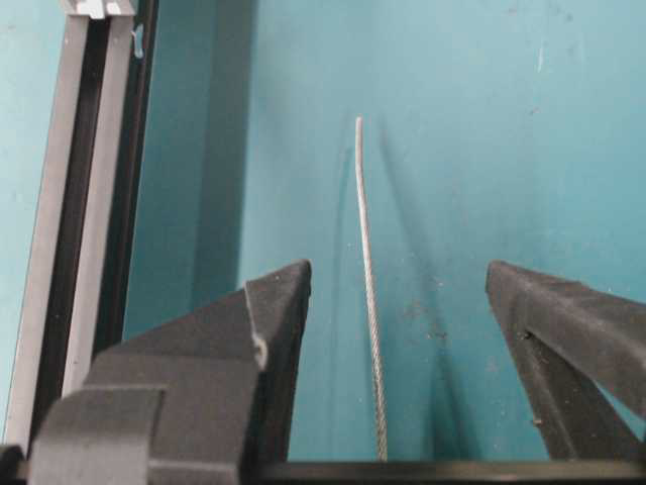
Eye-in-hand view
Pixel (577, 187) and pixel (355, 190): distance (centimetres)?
6.9 cm.
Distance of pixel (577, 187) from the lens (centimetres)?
20.4 cm.
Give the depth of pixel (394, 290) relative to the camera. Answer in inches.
7.8 in.
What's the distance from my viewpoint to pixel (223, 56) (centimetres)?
22.0 cm.
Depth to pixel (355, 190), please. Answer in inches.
8.1 in.
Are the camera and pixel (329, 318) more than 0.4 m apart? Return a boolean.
False
